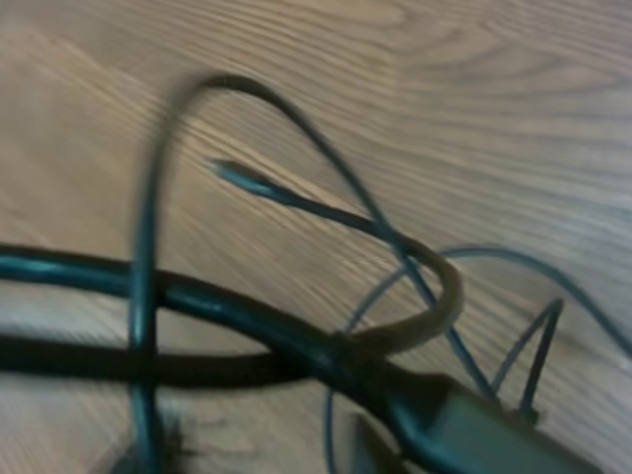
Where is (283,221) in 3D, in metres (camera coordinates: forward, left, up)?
(0.375, 0.022, 0.010)

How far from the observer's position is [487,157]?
317mm

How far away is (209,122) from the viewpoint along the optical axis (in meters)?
0.42

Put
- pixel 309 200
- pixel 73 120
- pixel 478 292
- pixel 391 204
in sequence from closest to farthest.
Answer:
pixel 478 292, pixel 391 204, pixel 309 200, pixel 73 120

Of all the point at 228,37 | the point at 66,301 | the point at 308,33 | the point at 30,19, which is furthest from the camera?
the point at 30,19

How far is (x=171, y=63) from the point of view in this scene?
45.5cm

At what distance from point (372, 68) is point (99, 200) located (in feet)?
0.84

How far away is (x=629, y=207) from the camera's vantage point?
0.28 meters

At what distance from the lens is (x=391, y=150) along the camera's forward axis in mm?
346

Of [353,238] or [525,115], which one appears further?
[353,238]

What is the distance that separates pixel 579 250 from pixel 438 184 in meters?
0.08

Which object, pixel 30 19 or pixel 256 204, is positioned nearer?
pixel 256 204

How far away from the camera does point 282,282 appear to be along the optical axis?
368 mm

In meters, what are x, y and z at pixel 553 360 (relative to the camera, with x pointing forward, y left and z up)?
(0.285, -0.115, -0.060)

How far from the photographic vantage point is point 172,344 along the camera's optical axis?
0.41 m

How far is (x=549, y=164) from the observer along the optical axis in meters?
0.30

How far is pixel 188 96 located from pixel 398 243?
0.21 metres

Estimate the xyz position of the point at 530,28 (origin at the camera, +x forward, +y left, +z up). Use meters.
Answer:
(0.318, -0.117, 0.115)

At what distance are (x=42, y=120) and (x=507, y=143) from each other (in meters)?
0.44

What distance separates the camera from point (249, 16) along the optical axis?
421mm

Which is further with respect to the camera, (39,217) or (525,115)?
(39,217)

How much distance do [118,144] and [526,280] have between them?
34.1 centimetres

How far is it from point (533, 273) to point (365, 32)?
0.610ft
